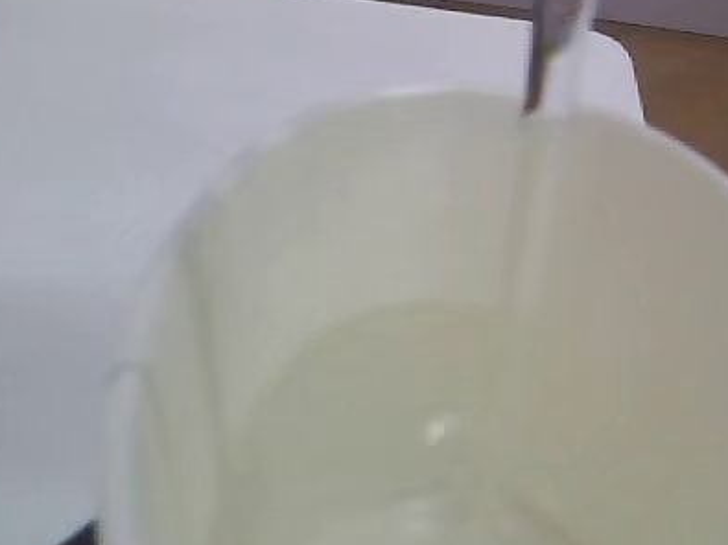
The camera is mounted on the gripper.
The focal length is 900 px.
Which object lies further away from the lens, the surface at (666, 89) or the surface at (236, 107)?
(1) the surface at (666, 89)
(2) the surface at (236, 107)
(1)

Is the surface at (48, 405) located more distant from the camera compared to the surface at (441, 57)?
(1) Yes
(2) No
(2)

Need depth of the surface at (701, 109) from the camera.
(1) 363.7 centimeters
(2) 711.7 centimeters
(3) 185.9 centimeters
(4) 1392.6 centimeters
(3)

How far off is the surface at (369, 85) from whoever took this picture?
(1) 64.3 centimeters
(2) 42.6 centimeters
(2)

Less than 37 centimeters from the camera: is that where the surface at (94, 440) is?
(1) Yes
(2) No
(1)

